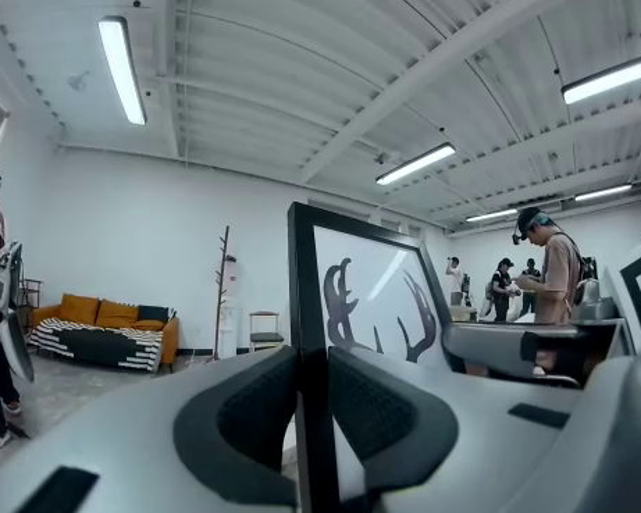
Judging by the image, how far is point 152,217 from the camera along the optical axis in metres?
2.225

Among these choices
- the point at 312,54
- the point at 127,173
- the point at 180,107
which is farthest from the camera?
the point at 127,173

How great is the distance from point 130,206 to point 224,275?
5.199ft

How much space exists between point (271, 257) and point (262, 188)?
1.069 m

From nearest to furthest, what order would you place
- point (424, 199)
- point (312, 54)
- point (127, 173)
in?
point (312, 54), point (127, 173), point (424, 199)

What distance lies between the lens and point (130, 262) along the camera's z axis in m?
2.059

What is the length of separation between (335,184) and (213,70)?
2.512m

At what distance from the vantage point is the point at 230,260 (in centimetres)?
256.7

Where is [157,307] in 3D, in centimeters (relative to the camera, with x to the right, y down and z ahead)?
(-201.4, 67.5, 218.0)

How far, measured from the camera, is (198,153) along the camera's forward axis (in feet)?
7.917

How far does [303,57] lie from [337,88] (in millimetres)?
427

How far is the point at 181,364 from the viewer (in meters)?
2.025

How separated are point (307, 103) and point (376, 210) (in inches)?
106.66

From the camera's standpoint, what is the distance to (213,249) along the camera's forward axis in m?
2.601

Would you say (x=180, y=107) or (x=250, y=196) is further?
(x=250, y=196)

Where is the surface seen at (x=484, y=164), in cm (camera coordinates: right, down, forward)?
(237.0, -127.3, 242.2)

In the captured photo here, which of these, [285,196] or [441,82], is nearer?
[441,82]

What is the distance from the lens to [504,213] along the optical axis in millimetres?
3411

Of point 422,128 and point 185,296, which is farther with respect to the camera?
point 185,296

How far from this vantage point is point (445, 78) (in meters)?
1.287

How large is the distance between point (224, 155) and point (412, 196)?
11.051 ft

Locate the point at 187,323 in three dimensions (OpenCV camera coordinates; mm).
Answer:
(-1710, 889, 2373)

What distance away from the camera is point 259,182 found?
2971mm
